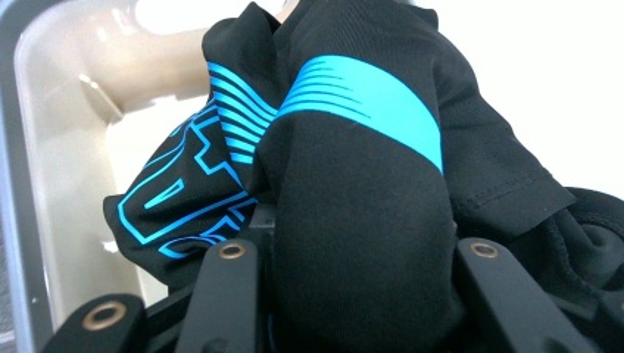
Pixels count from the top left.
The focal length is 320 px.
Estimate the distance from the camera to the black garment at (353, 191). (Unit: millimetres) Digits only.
66
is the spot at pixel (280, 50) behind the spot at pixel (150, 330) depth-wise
yes
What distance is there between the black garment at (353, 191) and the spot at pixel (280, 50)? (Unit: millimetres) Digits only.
59
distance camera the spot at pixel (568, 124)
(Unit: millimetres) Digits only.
287
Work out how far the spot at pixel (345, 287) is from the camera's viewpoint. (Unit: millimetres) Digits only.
62
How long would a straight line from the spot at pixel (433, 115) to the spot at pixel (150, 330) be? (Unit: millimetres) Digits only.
81
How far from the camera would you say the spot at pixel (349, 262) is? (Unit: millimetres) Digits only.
63
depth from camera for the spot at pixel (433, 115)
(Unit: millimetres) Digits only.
81
